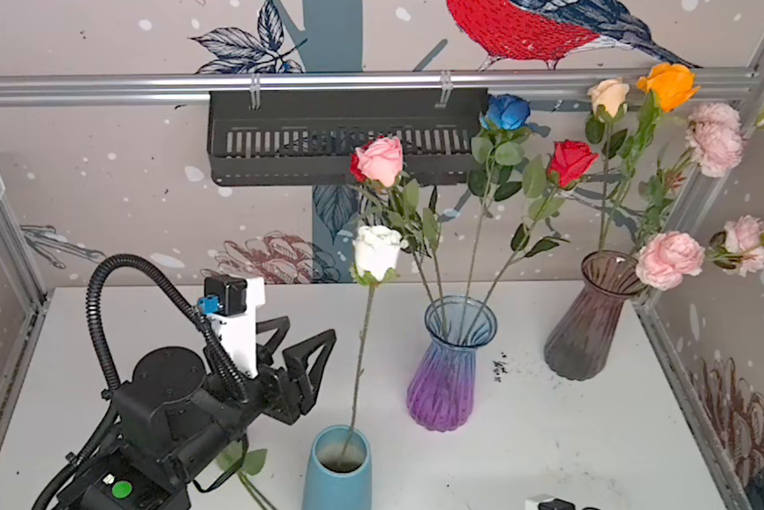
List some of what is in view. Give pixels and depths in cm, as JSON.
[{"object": "orange artificial rose", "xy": [668, 87], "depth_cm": 88.7}, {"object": "blue purple glass vase", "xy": [442, 385], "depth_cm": 109.8}, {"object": "cream peach artificial rose", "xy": [608, 98], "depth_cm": 90.2}, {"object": "pink grey glass vase", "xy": [578, 345], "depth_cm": 107.2}, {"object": "blue artificial rose", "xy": [497, 149], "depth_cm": 85.3}, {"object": "black hanging wire basket", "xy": [276, 136], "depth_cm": 110.4}]
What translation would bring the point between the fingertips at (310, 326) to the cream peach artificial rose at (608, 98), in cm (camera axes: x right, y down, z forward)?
42.0, -32.7, 23.4
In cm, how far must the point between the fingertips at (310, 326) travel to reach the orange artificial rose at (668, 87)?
63.7
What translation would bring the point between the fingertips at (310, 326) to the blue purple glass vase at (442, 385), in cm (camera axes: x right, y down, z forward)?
22.8, 8.9, 42.9
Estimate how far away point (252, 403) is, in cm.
58.8
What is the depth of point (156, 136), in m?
1.053
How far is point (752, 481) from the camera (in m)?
0.996
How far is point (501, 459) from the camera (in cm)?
100.6
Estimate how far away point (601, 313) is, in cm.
100.3
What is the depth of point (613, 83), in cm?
90.1
